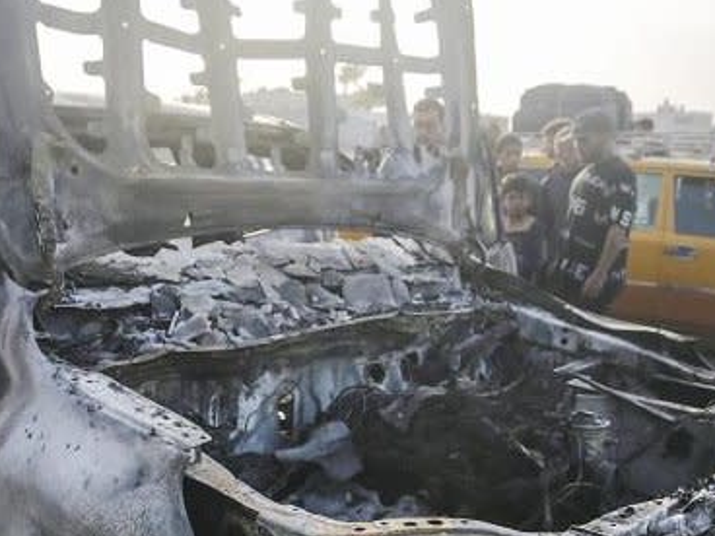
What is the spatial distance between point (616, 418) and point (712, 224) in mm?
5158

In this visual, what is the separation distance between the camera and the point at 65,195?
231cm

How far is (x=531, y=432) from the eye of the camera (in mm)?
2492

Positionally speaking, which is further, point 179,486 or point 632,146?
point 632,146

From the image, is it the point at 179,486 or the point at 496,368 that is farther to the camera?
the point at 496,368

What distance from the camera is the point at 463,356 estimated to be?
293 cm

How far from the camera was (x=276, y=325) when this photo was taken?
2533 mm

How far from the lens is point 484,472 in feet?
7.68

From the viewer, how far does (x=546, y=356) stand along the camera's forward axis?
3074 mm

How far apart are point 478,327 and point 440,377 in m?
0.34

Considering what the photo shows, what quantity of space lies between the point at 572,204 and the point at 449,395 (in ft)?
10.3

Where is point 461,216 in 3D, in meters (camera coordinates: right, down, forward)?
(0.38, -0.18, 3.50)

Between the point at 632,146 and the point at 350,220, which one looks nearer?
the point at 350,220

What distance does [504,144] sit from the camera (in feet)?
22.5

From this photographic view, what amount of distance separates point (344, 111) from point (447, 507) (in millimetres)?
1671

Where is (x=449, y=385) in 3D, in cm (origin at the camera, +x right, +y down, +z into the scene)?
(27, 36, 274)

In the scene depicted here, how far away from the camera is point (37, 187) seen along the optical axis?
88.5 inches

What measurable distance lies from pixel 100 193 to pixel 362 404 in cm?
92

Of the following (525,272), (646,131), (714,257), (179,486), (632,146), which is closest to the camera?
(179,486)

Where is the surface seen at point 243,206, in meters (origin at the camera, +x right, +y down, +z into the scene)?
(-0.35, -0.18, 2.76)

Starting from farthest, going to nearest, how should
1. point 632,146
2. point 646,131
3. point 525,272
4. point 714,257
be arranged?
1. point 646,131
2. point 632,146
3. point 714,257
4. point 525,272

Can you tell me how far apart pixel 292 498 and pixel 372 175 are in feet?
4.51

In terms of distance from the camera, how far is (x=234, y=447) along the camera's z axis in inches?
89.8
